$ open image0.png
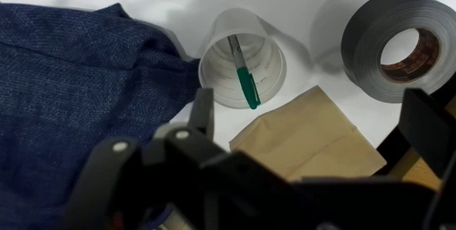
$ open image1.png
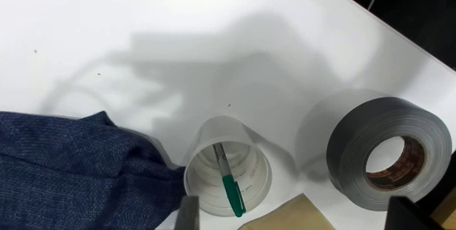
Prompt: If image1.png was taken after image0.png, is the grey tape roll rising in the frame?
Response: no

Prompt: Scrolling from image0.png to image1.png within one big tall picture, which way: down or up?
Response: up

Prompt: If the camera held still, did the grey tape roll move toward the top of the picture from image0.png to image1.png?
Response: no

